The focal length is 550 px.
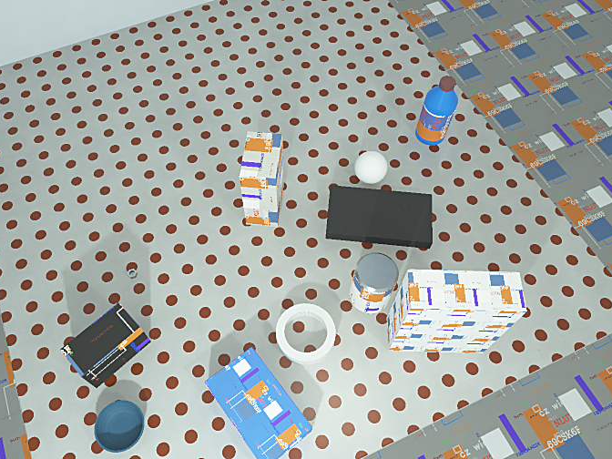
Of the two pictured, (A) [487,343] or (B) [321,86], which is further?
(B) [321,86]

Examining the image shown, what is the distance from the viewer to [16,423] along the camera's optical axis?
5.358ft

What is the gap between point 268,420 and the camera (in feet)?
2.896

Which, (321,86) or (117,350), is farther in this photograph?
(321,86)

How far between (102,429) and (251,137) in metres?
0.557

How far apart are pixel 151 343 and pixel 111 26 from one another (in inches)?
32.46

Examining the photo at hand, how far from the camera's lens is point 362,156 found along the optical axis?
3.664 feet

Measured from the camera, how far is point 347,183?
45.42 inches

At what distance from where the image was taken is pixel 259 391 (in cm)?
90.4

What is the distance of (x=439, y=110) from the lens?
1.110m

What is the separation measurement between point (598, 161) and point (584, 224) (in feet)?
0.991

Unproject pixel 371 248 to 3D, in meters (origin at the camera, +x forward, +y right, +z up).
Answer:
(1.082, 0.127, -0.036)

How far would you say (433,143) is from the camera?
47.26 inches

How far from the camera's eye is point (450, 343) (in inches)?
37.04

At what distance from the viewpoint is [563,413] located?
1.696 m

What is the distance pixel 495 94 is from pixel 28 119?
5.934ft

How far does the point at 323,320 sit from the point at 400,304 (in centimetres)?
16.0

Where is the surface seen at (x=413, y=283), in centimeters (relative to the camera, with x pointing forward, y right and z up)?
(81.7, 15.8, -8.0)

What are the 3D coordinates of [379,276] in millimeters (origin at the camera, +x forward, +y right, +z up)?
(933, 123, -79)

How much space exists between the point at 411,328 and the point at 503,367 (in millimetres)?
220
